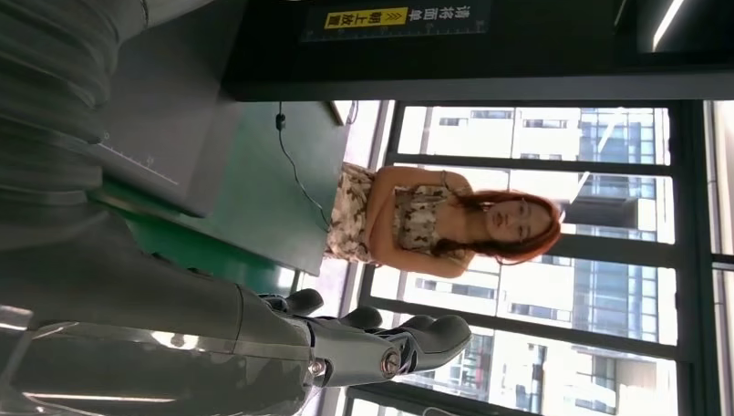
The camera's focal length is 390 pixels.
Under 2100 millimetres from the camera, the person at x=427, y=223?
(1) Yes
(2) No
(1) Yes

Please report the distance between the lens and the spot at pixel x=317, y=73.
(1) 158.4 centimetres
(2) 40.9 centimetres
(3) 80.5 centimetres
(2) 40.9 centimetres

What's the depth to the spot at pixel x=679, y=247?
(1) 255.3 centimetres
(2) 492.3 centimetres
(1) 255.3 centimetres

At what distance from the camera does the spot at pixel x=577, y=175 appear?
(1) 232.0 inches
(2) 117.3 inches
(2) 117.3 inches

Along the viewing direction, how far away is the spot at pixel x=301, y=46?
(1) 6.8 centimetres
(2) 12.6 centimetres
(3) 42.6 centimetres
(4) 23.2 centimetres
(3) 42.6 centimetres

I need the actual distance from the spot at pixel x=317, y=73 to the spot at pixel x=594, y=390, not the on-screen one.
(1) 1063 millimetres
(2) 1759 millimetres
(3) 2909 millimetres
(3) 2909 millimetres

